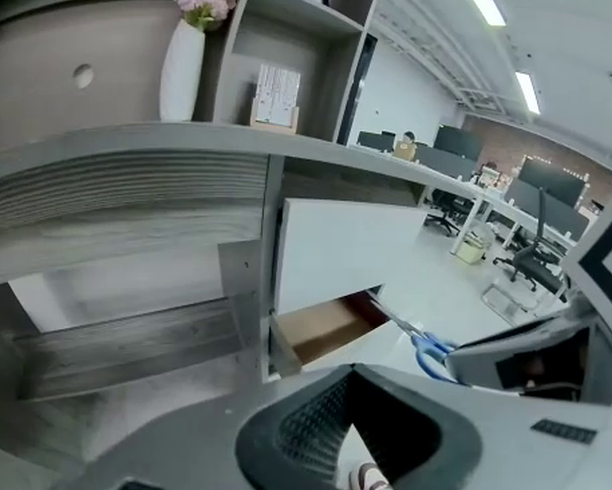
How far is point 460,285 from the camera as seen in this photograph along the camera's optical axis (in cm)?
131.7

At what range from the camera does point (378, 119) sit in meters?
3.224

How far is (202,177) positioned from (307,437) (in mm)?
152

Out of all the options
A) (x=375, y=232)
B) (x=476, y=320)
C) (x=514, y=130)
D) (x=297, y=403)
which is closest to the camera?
(x=297, y=403)

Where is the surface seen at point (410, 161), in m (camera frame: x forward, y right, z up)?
(2.311, 1.298, 1.118)

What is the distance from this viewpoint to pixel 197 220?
0.457 ft

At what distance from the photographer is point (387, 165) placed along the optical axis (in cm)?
13.8

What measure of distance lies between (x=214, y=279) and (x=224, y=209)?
479 mm

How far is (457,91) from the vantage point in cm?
298.9

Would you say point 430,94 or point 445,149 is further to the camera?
point 430,94

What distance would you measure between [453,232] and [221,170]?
3.333 meters

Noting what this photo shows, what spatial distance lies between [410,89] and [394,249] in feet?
14.621

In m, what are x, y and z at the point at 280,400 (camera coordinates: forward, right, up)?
(0.066, -0.012, -0.060)

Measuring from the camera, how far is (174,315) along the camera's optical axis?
0.472 meters

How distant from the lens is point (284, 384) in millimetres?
79

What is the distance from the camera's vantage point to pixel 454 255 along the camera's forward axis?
185.7cm

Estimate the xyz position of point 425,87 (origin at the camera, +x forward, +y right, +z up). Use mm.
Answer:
(3074, 2171, 3225)

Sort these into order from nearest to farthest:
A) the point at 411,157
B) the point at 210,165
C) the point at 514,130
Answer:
the point at 210,165
the point at 411,157
the point at 514,130

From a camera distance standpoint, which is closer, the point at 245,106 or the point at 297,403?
the point at 297,403

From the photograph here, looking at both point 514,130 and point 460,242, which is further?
point 514,130

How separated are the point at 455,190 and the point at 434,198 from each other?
3008 millimetres

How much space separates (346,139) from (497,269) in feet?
10.216

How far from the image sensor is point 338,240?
0.187m
